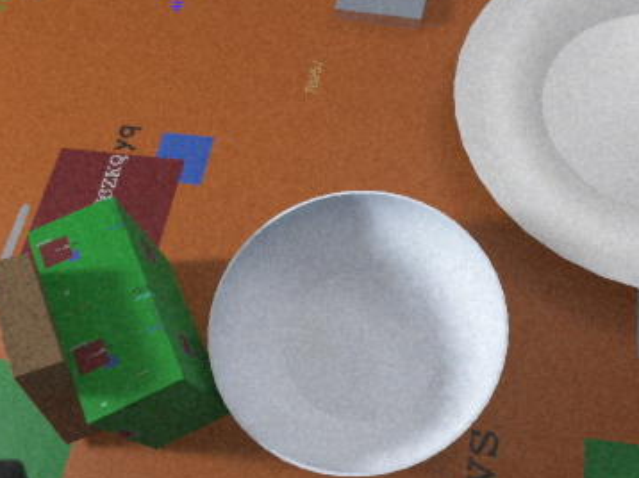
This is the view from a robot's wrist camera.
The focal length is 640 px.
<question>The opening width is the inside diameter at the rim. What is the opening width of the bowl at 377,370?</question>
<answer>13.1 centimetres.</answer>
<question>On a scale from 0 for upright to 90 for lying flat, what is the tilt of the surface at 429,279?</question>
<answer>59°.</answer>
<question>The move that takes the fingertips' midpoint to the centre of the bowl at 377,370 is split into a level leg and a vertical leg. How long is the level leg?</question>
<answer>8.8 centimetres.</answer>
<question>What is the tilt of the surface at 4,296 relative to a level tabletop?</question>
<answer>16°.</answer>
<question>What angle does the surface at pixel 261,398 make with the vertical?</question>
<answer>49°.</answer>
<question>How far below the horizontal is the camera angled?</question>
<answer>62°.</answer>
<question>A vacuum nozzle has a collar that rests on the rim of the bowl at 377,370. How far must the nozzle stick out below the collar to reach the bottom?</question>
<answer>3.3 centimetres.</answer>
